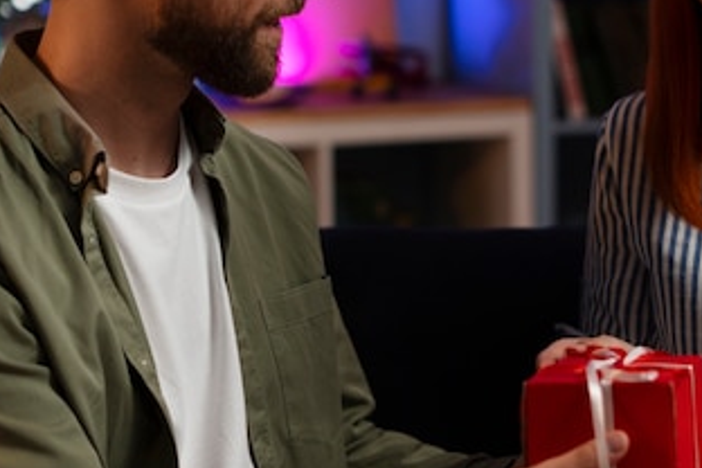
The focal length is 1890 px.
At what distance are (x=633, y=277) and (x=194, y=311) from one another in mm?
447

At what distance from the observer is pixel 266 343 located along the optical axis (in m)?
1.80

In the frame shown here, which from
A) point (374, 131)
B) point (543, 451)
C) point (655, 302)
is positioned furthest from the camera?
point (374, 131)

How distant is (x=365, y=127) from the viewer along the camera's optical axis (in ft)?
13.1

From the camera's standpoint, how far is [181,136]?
1793 mm

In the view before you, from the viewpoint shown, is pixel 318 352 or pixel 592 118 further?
pixel 592 118

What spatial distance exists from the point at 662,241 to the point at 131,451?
1.81 feet

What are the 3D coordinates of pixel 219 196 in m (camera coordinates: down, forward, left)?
(-0.04, 1.79, 0.12)

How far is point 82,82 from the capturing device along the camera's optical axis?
167 cm

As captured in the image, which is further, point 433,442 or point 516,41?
point 516,41

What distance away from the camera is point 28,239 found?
156 centimetres

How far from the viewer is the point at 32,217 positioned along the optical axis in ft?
5.17

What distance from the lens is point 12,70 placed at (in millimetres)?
1659

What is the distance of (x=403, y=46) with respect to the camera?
14.8 ft

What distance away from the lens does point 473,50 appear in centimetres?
446

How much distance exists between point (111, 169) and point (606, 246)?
51 centimetres

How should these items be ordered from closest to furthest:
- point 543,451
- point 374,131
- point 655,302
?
1. point 543,451
2. point 655,302
3. point 374,131

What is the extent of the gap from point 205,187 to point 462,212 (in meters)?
2.62

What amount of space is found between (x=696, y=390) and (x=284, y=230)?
0.51m

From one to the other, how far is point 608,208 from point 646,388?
15.8 inches

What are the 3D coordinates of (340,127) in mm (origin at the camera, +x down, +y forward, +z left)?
(-225, 3974, 21)

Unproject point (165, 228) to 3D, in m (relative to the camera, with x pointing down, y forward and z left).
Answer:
(-0.01, 1.73, 0.17)

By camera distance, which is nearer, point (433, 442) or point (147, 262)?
point (147, 262)
